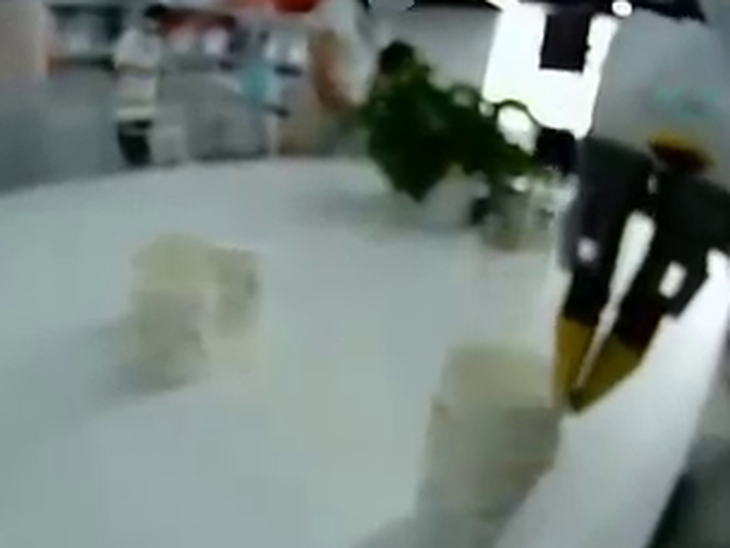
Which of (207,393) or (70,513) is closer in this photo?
(70,513)

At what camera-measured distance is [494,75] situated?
5357mm

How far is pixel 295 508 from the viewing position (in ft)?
0.932

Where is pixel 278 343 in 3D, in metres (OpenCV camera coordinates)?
(-0.080, 0.064, 0.469)

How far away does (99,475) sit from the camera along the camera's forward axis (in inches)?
10.82

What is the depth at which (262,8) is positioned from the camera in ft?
16.695

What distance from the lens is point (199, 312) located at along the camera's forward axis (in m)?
0.372

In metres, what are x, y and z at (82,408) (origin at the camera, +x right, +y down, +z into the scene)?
(-0.213, 0.094, 0.333)

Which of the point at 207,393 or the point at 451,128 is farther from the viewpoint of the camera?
the point at 451,128

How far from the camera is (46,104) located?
96.3 cm

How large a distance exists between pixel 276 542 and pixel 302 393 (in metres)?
0.153

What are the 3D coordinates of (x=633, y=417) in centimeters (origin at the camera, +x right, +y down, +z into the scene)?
(27.2, 13.0, 44.7)

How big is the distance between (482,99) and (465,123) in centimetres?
9.2

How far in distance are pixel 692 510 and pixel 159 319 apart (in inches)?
17.97

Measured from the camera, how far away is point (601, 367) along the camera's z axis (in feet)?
0.725

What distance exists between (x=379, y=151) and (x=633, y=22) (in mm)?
791

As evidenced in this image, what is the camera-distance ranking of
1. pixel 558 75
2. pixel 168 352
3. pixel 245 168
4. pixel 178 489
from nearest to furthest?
pixel 178 489 < pixel 168 352 < pixel 245 168 < pixel 558 75

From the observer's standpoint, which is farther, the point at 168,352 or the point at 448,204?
the point at 448,204

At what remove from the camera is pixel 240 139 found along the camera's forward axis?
2.778 metres

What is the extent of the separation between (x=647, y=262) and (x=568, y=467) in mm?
214

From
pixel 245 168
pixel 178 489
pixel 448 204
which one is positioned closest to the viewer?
pixel 178 489

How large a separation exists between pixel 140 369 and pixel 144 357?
0.017 metres

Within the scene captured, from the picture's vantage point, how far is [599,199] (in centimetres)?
21.8
